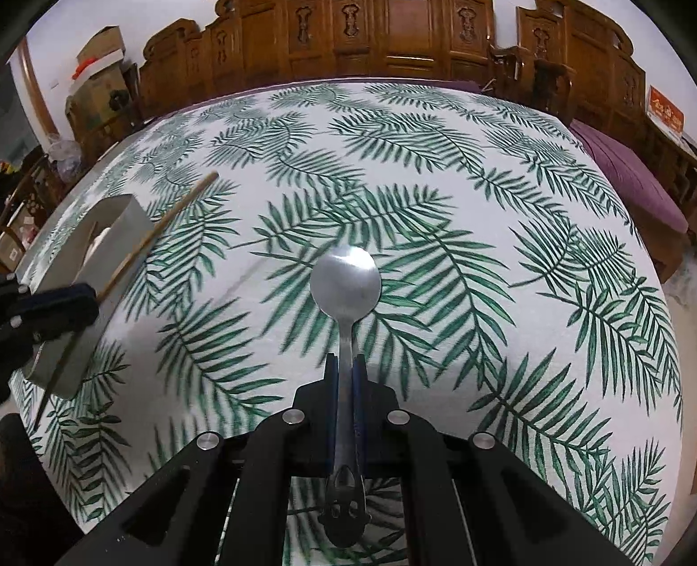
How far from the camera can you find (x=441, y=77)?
840mm

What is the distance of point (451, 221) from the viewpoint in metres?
0.201

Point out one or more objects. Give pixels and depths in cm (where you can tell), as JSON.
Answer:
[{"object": "metal spoon", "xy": [345, 280], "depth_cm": 14.8}, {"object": "box", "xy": [101, 244]}, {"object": "table", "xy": [435, 195], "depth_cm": 22.1}]

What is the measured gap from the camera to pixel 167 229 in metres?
0.239

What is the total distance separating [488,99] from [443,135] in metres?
0.270

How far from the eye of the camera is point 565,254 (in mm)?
174

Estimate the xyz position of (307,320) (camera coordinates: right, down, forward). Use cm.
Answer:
(-2.4, 2.2, 16.3)

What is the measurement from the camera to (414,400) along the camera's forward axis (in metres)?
0.129

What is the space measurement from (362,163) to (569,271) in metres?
0.216

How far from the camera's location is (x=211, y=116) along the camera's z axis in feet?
1.576

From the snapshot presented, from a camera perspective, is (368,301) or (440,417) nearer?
(440,417)

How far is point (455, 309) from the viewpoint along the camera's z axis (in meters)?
0.157

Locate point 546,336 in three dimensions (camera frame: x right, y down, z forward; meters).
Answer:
(0.125, 0.032, 0.139)

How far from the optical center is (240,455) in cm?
6.4

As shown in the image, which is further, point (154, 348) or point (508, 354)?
point (154, 348)

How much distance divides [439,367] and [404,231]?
0.341ft

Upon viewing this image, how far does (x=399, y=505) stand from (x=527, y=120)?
553 mm

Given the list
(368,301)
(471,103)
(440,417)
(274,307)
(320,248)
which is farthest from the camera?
(471,103)
